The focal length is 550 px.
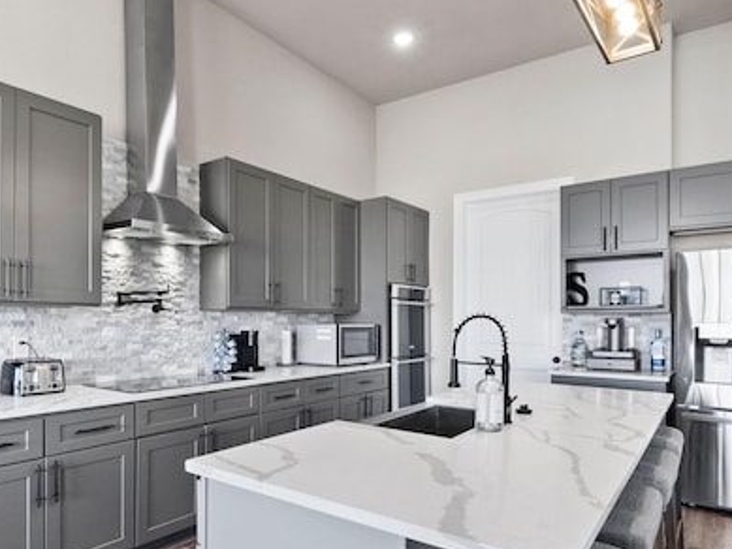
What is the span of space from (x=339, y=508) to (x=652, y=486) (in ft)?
4.82

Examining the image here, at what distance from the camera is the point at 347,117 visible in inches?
221

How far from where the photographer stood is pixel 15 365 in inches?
102

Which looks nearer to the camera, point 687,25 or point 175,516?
point 175,516

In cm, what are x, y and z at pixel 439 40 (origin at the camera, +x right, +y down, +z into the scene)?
(58, -190, 475)

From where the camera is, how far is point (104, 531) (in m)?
2.46

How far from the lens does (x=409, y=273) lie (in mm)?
5189

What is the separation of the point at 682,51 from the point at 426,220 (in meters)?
2.39

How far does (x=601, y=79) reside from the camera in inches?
190

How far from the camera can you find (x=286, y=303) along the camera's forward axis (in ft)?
13.7

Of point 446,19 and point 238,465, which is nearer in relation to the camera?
point 238,465

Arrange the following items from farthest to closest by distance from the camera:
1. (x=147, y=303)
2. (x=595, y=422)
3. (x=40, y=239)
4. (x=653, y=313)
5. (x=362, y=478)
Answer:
(x=653, y=313), (x=147, y=303), (x=40, y=239), (x=595, y=422), (x=362, y=478)

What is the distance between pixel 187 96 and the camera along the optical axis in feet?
12.9

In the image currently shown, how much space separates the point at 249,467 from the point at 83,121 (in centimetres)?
231

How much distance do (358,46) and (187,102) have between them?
1.63 metres

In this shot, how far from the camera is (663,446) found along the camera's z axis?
2.56 m

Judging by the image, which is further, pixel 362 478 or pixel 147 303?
pixel 147 303

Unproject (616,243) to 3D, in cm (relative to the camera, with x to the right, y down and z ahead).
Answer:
(185, -21, 431)

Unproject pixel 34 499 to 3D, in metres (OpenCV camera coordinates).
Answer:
(-1.45, 0.98, 2.20)

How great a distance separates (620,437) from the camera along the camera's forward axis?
189cm

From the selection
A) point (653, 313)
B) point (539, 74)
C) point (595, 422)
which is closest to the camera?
point (595, 422)

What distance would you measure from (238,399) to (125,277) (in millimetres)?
1044

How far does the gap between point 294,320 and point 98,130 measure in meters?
2.27
